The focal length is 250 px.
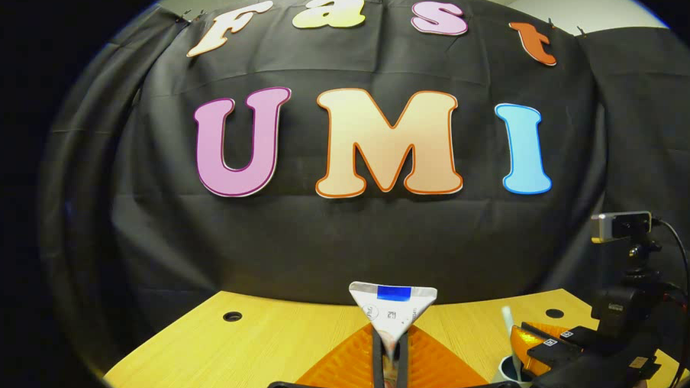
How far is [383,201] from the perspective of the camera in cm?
54.9

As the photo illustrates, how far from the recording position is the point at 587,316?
288 mm

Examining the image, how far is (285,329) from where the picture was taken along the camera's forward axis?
45.3 cm

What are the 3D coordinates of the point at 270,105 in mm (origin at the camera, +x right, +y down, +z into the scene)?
(-189, -244, 546)

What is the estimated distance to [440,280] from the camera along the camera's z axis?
52.6 centimetres

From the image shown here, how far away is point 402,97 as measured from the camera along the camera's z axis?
21.78 inches

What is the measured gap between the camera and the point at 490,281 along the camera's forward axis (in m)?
0.50

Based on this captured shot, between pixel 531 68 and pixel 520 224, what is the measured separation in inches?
22.51

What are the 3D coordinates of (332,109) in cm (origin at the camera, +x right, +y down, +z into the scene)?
(-3.7, -22.9, 55.5)

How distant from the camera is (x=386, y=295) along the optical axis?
0.13 m

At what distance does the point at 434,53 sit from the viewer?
55.1 centimetres

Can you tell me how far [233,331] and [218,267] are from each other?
0.775 feet

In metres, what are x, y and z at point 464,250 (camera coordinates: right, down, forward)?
(0.284, 0.150, 0.518)

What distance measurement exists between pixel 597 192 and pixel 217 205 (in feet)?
3.64

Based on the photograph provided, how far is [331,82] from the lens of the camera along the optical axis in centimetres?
56.4

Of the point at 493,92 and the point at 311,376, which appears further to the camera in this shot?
the point at 493,92

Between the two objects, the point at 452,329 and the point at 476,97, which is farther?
the point at 476,97

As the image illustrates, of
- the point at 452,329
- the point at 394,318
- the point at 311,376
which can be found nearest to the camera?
the point at 311,376

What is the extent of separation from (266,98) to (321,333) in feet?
2.04

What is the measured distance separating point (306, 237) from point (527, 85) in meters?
0.79

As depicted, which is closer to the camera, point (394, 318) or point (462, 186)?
point (394, 318)

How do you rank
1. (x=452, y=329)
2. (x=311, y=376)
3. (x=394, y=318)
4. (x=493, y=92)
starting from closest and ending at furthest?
(x=311, y=376) < (x=394, y=318) < (x=452, y=329) < (x=493, y=92)

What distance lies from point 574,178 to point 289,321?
0.89 meters
